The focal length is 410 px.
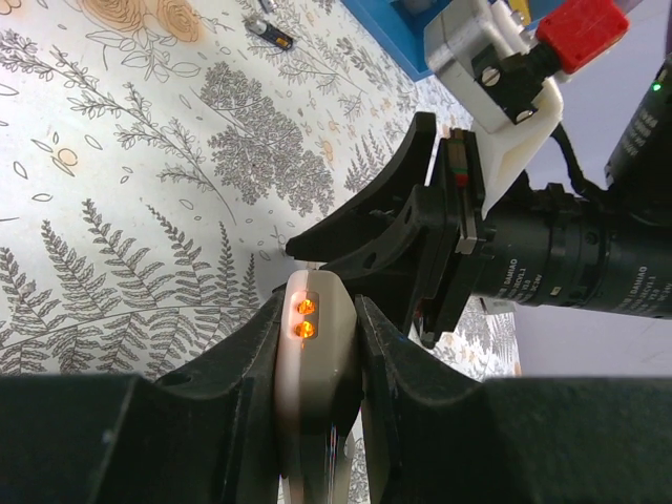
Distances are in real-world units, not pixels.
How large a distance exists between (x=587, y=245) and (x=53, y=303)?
0.228 meters

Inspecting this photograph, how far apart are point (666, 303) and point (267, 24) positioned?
0.288 metres

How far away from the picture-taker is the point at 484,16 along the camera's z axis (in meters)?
0.132

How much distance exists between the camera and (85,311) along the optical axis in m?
0.167

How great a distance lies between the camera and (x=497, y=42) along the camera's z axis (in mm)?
132

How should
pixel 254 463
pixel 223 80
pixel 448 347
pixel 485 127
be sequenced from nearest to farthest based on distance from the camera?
pixel 254 463 → pixel 485 127 → pixel 223 80 → pixel 448 347

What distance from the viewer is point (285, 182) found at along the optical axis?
28.4 centimetres

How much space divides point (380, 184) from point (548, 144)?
2.364 ft

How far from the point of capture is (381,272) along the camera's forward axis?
19.5cm

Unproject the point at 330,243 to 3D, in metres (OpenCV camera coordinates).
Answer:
(0.001, -0.008, 0.256)

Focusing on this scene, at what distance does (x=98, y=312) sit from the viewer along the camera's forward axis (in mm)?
170

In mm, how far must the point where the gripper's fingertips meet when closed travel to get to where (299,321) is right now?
43

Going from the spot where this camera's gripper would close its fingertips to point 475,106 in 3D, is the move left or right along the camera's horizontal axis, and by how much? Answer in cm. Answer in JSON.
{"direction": "right", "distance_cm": 5.4}

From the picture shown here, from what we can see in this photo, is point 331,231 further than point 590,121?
No

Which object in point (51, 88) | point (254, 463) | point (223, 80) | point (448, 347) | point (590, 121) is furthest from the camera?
point (590, 121)

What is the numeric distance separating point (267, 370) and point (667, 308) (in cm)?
20.0

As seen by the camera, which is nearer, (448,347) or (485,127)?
(485,127)

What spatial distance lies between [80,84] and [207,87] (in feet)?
0.247

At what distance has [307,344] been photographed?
10.0cm

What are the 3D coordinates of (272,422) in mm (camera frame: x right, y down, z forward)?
(-13, 40, 98)

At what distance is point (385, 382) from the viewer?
0.245 ft

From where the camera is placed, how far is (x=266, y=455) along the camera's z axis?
3.59 inches

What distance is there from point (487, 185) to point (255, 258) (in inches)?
5.49

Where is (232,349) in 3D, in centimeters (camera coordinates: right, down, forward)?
(-2.2, 2.1, 9.4)

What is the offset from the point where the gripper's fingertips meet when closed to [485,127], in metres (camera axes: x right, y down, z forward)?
(0.059, -0.065, 0.001)

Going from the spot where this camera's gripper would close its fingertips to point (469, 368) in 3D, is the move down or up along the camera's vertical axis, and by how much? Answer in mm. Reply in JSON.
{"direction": "down", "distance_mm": 122}

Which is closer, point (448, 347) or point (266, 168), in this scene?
point (266, 168)
